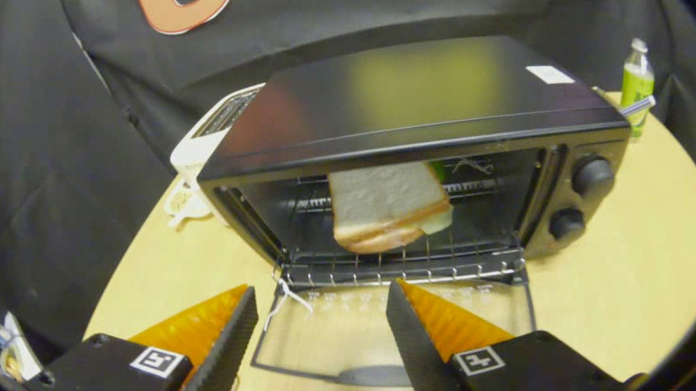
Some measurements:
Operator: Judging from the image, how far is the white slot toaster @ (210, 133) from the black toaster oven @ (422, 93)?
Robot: Taking depth into account, the white slot toaster @ (210, 133) and the black toaster oven @ (422, 93) are 254 mm apart.
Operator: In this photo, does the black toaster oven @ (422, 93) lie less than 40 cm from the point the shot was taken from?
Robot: yes
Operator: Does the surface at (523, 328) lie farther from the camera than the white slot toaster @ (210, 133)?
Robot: no
